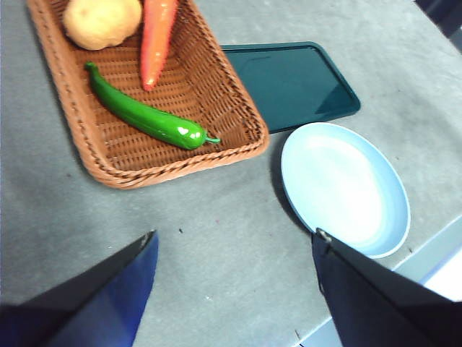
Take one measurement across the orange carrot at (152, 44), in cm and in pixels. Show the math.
Actual size ≈ 3.3 cm
Opposite edges: (141, 44), (169, 45)
Size in the image = sqrt((169 - 141)^2 + (45 - 44)^2) = 28 px
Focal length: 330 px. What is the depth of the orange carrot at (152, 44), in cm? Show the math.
Depth = focal length * actual size / size in the image = 330 * 3.3 / 28 = 38.9 cm
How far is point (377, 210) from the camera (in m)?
0.47
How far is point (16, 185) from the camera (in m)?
0.31
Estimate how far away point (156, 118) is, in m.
0.35
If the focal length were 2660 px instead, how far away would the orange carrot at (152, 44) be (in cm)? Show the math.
Depth = focal length * actual size / size in the image = 2660 * 3.3 / 28 = 313.5 cm
